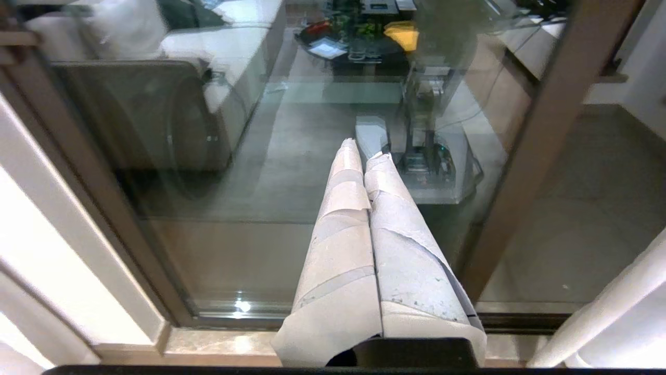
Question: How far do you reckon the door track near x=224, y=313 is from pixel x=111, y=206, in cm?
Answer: 52.4 centimetres

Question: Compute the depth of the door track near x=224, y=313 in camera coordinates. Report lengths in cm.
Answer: 111.1 centimetres

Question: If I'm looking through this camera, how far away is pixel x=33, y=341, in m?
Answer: 0.869 metres

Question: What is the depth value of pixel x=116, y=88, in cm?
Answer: 57.4 centimetres

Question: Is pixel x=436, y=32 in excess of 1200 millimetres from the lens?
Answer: No

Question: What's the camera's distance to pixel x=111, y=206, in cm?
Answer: 76.6 centimetres

